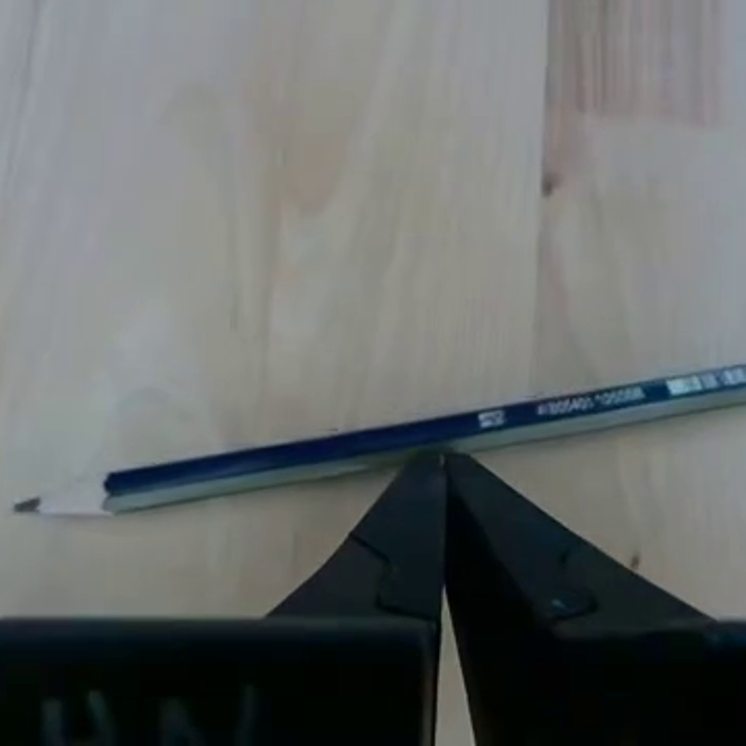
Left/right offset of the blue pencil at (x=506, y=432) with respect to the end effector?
The left-right offset of the blue pencil at (x=506, y=432) with respect to the end effector is 0.012 metres right.
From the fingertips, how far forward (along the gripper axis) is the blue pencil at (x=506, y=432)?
The gripper's remaining advance to be level with the blue pencil at (x=506, y=432) is 0.007 metres.
